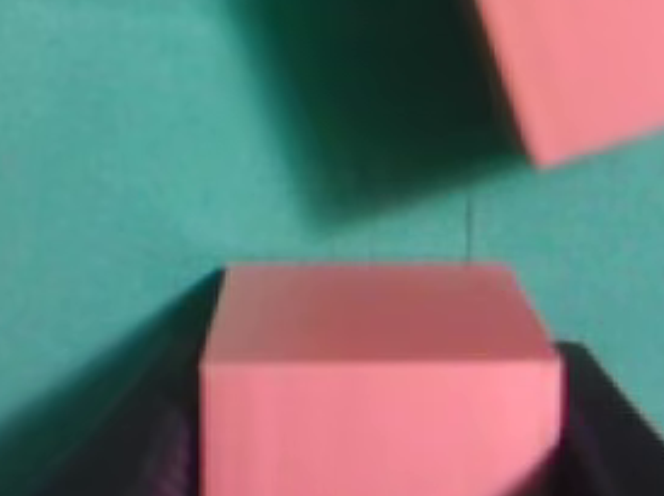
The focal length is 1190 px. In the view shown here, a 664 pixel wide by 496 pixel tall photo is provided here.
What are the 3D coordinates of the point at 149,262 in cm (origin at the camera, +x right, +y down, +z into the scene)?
(-2.0, 0.1, 13.5)

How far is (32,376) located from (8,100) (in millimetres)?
31

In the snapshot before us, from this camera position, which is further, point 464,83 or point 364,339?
point 464,83

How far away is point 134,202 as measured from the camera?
0.435ft

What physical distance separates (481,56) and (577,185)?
1.8cm

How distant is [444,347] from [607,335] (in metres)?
0.037

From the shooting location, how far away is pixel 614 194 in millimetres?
130

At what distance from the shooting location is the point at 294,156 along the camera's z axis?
130 millimetres

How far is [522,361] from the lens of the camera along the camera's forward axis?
100 mm

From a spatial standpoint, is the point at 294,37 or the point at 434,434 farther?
the point at 294,37

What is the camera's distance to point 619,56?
9.6 cm

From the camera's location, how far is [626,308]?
13.3cm

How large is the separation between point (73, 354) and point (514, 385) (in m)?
0.058

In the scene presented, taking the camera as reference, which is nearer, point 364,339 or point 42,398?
point 364,339

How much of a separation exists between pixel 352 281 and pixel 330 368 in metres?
0.027

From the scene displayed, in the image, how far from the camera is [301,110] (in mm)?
129

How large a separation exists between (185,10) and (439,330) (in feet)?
0.148

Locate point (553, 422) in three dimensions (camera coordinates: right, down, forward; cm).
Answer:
(1.8, 1.4, 10.0)

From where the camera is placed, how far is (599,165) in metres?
0.129

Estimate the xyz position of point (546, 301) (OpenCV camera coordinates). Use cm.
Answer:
(2.4, 0.6, 13.3)

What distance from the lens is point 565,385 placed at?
0.348 feet
